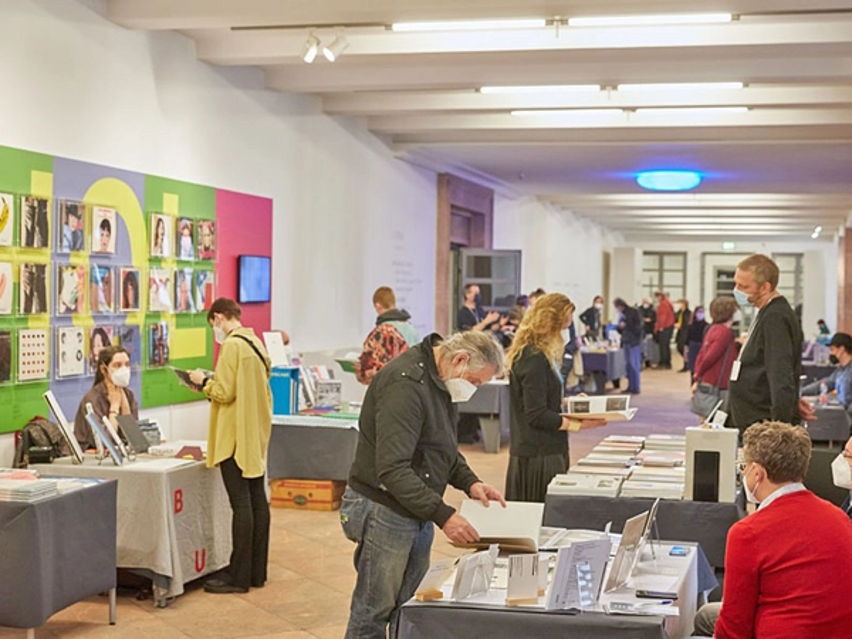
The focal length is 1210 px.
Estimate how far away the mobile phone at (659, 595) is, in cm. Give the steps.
Opposite edges: (635, 593), (678, 596)
Real size across the line of sight ≈ 12.4 cm
Apparent size = √((678 - 635)² + (596 - 593)²) = 43 px
Depth = focal length · real size / apparent size = 1210 · 12.4 / 43 = 348.9 cm
